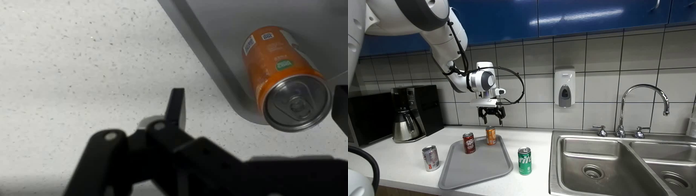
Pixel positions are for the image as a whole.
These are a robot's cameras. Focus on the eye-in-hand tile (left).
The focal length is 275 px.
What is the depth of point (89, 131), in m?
0.348
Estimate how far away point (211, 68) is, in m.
0.294
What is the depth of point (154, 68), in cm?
31.1
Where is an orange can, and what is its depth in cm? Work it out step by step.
Location: (276, 58)
Edge pixels: (255, 100), (308, 60)
Apparent span = √((308 − 255)² + (100 − 60)²) = 66 px
Real span ≈ 5.1 cm
Distance = focal length × real span ÷ apparent span = 275 × 5.1 ÷ 66 = 21.2 cm
